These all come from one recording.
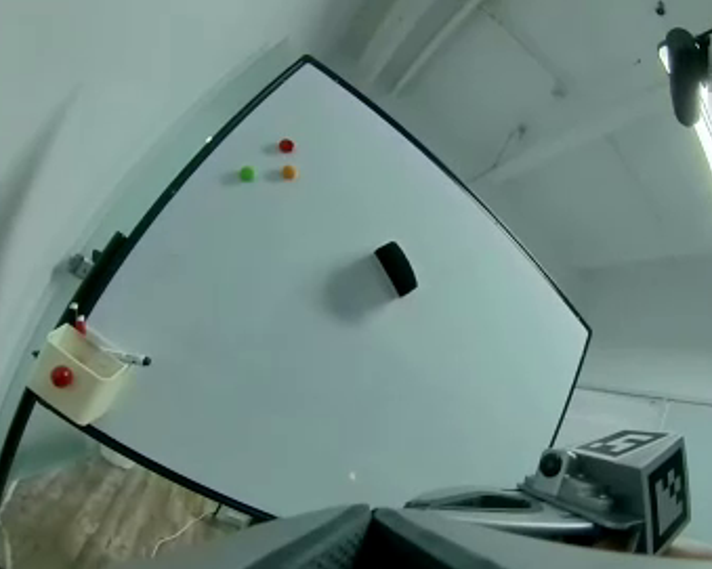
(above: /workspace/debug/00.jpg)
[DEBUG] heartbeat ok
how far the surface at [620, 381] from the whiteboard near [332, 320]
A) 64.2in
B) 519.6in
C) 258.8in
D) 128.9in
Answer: D)
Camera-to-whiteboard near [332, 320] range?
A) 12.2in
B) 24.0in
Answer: B)
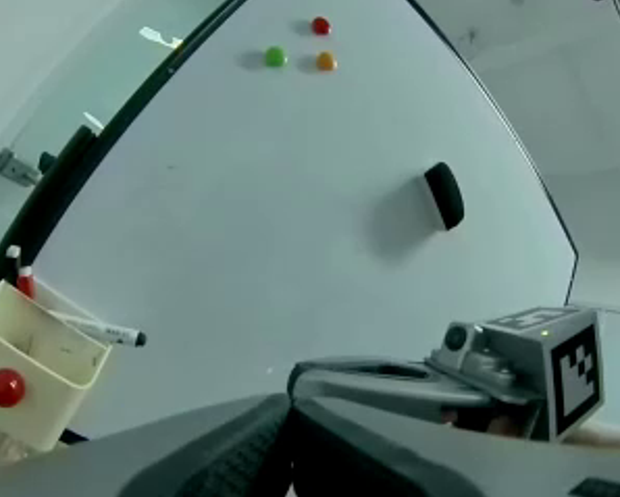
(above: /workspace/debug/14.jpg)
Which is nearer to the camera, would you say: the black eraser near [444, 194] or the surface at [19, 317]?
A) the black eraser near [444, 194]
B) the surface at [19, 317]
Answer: B)
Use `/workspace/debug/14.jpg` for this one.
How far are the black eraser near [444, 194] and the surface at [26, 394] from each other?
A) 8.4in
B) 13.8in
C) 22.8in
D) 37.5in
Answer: C)
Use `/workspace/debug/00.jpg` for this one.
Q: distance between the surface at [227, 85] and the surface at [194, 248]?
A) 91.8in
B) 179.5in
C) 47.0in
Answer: C)
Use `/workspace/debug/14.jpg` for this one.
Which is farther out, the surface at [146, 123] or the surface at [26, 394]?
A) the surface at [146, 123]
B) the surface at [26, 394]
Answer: A)
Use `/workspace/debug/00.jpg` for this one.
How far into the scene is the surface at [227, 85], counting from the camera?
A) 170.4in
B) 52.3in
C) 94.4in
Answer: B)
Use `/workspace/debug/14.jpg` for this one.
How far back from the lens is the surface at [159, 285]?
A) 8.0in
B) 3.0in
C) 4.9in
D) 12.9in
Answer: D)
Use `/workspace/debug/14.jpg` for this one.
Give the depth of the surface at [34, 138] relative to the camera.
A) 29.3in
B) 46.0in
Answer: A)
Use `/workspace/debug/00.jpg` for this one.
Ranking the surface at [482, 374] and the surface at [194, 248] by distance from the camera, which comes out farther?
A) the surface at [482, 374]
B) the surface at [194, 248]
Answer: A)
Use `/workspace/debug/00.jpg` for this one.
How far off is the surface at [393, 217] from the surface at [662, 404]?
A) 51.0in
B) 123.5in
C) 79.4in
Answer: B)
